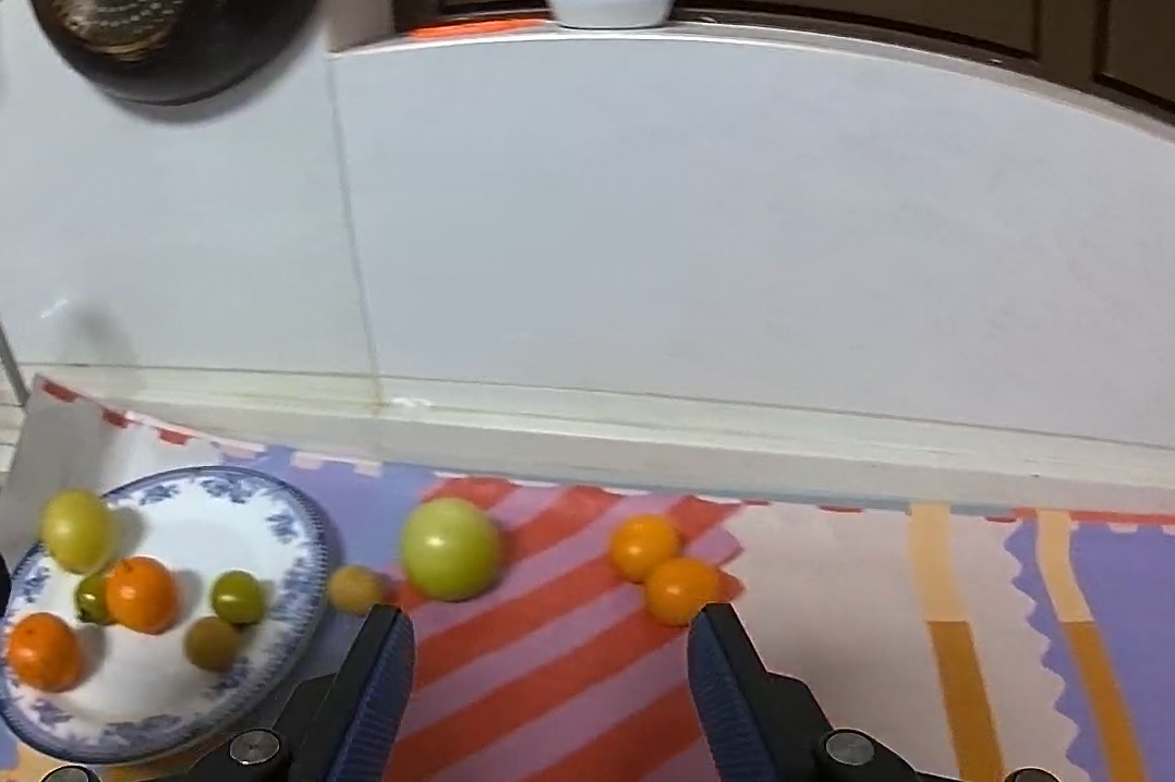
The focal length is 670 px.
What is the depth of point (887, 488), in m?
0.336
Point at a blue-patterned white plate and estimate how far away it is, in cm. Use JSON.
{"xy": [204, 522], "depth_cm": 36.5}
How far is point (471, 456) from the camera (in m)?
0.382
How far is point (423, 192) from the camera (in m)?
0.312
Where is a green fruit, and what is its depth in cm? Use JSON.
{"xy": [452, 551], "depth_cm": 30.4}
